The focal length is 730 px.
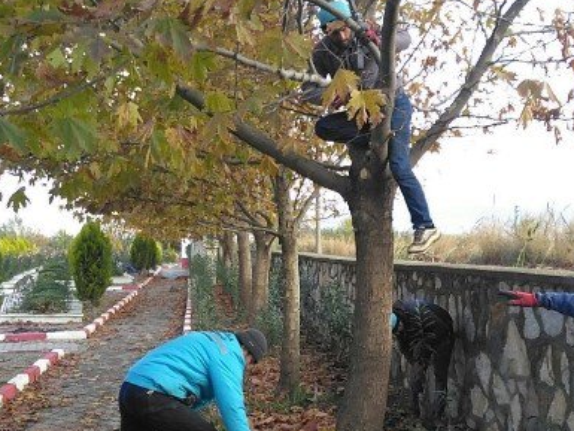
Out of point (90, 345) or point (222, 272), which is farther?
point (222, 272)

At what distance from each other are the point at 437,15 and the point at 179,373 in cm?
382

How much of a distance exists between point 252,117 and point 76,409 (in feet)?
15.3

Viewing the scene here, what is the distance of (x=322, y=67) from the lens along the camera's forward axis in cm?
508

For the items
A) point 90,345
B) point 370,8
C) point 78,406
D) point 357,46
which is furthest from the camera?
point 90,345

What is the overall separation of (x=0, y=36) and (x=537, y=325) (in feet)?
12.4

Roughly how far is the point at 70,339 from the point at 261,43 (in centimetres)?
1150

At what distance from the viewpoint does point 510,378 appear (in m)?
5.20

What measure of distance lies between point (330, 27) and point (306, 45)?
0.89m

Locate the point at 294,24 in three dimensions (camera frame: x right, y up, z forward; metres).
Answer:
(0.05, 1.42, 5.59)

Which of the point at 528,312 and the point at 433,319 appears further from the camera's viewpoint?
the point at 433,319

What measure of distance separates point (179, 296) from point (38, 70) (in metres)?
23.8

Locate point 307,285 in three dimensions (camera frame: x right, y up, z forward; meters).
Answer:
(0.41, -1.39, 14.43)

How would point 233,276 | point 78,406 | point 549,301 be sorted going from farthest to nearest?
point 233,276
point 78,406
point 549,301

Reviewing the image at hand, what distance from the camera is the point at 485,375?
5609 mm

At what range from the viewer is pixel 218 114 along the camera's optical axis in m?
3.89

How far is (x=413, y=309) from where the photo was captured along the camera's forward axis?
5979mm

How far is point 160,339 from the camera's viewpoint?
46.8 ft

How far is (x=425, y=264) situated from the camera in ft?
23.5

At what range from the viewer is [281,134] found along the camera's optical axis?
5.57 m

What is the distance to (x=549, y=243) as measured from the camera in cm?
734

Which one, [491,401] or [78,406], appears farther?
[78,406]

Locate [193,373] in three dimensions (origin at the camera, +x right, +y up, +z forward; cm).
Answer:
(-57, -96, 439)
